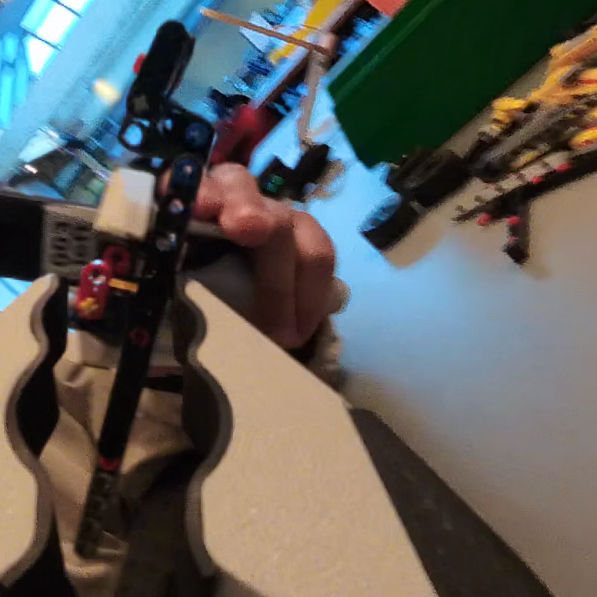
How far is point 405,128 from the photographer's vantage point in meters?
0.648

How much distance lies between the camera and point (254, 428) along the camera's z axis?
0.091 metres

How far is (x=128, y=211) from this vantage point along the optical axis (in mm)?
176

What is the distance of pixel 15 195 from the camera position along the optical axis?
29.2 centimetres

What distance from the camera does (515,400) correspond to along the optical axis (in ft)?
0.987

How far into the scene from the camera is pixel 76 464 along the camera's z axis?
1.472 feet

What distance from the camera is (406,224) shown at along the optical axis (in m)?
0.547

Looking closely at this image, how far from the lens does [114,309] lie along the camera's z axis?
155 mm

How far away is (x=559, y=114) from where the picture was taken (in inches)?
18.39
